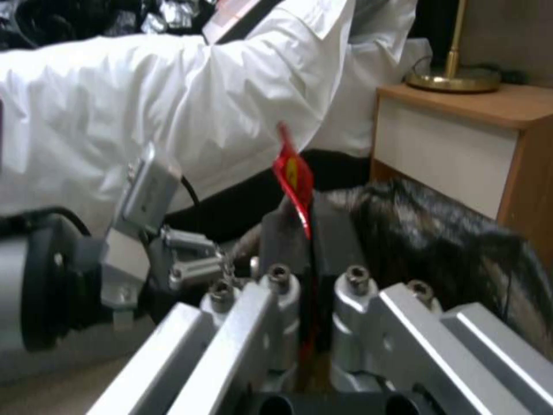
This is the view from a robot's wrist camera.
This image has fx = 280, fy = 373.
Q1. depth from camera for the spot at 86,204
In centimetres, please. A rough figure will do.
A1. 54 centimetres.

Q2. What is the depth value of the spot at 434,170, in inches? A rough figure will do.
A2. 26 inches.

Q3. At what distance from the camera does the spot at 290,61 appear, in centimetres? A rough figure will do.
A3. 62 centimetres.

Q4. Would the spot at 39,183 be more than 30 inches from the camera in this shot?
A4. No.

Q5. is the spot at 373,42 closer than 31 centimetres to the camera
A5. No.

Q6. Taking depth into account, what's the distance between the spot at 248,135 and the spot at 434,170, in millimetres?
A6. 444 millimetres.

